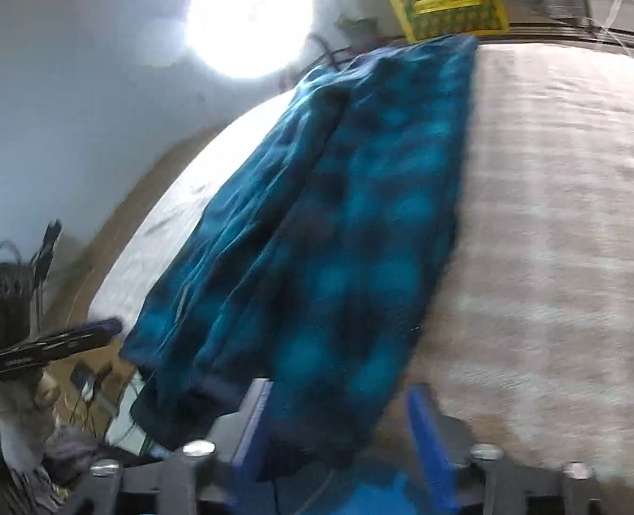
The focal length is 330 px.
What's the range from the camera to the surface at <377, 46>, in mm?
approximately 1081 mm
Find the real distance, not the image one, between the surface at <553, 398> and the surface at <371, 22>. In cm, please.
approximately 132.3 cm
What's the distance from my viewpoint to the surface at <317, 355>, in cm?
approximately 17.9 cm
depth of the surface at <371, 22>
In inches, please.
approximately 39.9 in
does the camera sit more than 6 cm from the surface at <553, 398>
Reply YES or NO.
YES
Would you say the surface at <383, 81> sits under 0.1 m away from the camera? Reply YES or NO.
NO
